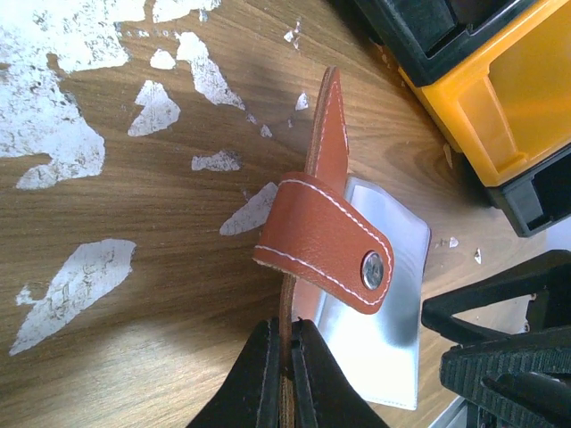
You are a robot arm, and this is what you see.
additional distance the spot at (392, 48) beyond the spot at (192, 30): 4 cm
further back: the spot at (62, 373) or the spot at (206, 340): The spot at (206, 340)
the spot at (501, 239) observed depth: 38 cm
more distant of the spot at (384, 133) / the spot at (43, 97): The spot at (384, 133)
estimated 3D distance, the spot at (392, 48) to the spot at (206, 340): 14 cm
